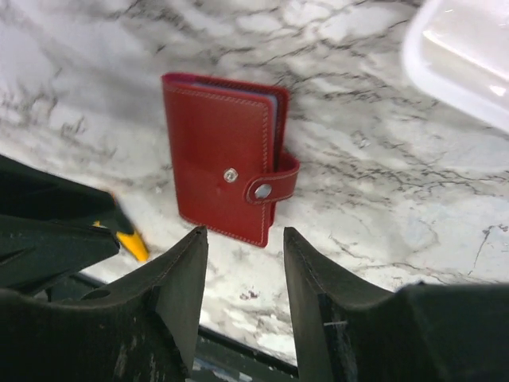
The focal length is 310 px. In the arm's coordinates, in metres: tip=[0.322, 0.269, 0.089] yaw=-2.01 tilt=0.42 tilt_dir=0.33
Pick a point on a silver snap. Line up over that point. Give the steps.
Silver snap: pixel (264, 190)
Where the gripper would land: (265, 195)
Offset right in the image ~ 0.000 m
Offset up in the image ~ 0.002 m
Image right, in the arm's axes = (cos(yaw), sin(yaw)) = (cos(-2.01), sin(-2.01)) = (-0.425, -0.905)
Image up, in the arm's axes = (-sin(yaw), cos(yaw)) = (0.905, -0.425)
Move = offset right * image right + offset up * image up = 0.000 * (-0.425, -0.905) + 0.002 * (0.905, -0.425) = (0.002, -0.001) m
New position = tip + move = (0.322, 0.269) + (0.002, -0.001) = (0.324, 0.268) m
Length of the move = sqrt(0.002**2 + (-0.001)**2) = 0.002 m
Already lined up (within 0.02 m)? 0.002 < 0.02, so yes
